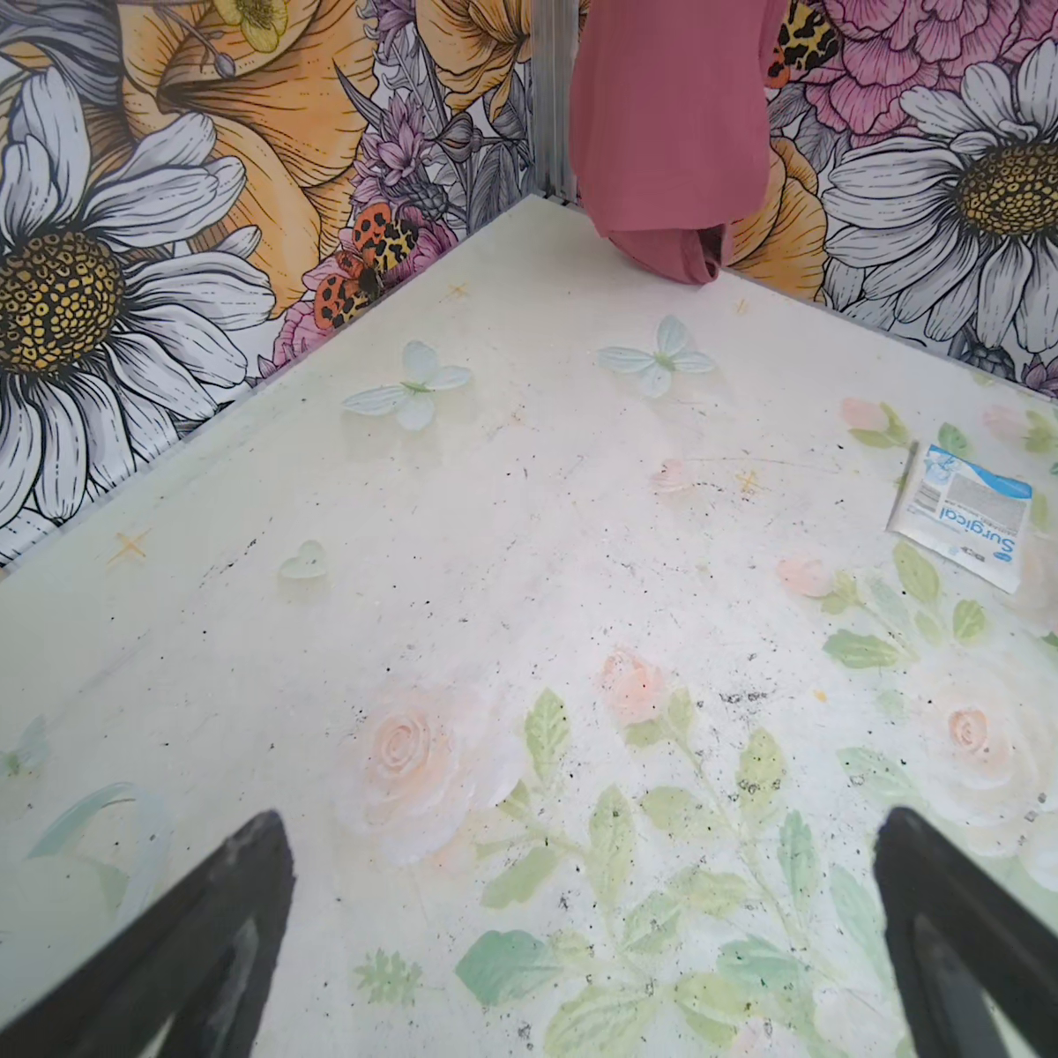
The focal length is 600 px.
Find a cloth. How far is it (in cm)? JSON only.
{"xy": [670, 68], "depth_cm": 49.6}
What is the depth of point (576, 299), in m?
0.640
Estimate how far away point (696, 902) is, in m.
0.333
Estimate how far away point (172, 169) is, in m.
0.442
